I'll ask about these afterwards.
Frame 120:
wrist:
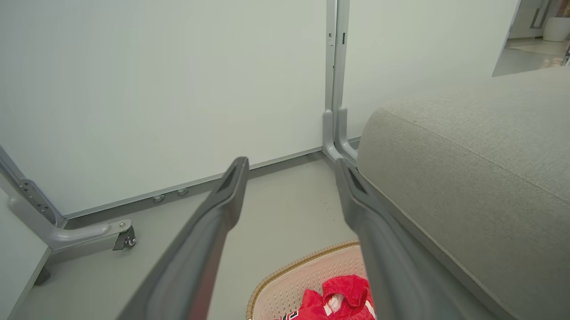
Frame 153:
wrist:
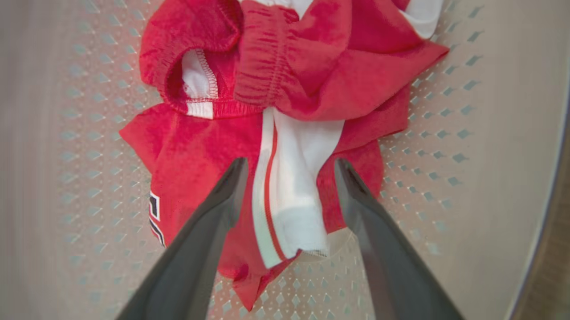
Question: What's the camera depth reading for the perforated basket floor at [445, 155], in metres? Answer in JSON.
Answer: {"result_m": 0.137}

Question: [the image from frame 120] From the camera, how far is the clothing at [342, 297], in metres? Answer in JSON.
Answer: {"result_m": 0.452}

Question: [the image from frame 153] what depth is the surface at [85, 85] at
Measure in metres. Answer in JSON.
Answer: {"result_m": 0.116}

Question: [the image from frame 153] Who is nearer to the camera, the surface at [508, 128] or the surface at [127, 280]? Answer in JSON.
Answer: {"result": "surface at [508, 128]"}

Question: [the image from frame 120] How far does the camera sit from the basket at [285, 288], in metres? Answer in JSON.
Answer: {"result_m": 0.428}

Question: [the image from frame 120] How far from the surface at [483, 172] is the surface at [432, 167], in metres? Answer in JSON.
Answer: {"result_m": 0.087}

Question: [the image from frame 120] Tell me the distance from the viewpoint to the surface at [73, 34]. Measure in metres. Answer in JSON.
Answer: {"result_m": 0.475}

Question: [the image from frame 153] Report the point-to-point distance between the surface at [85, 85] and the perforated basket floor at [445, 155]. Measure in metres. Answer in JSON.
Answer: {"result_m": 0.218}

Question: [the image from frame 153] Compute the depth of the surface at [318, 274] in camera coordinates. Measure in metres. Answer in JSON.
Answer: {"result_m": 0.196}

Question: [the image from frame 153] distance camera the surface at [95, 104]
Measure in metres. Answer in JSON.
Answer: {"result_m": 0.123}

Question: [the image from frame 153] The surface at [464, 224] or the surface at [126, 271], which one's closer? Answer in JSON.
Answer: {"result": "surface at [464, 224]"}

